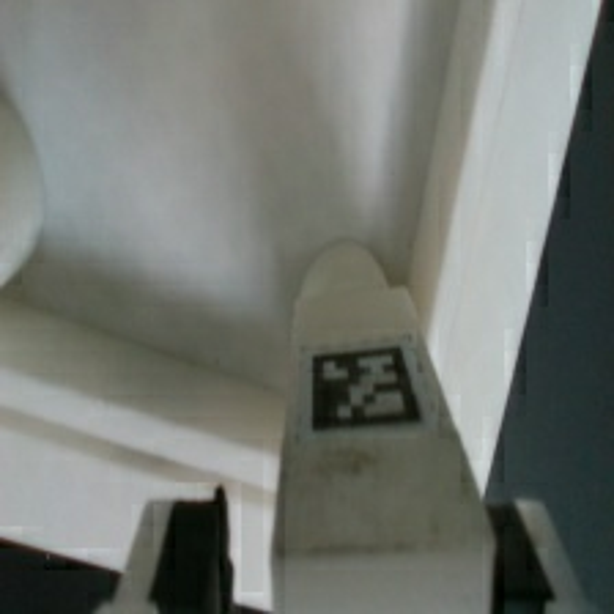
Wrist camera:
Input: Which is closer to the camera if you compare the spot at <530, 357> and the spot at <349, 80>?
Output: the spot at <349, 80>
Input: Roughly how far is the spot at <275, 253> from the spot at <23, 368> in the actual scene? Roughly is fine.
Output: 8 cm
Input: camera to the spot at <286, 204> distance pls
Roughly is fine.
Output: 14 cm
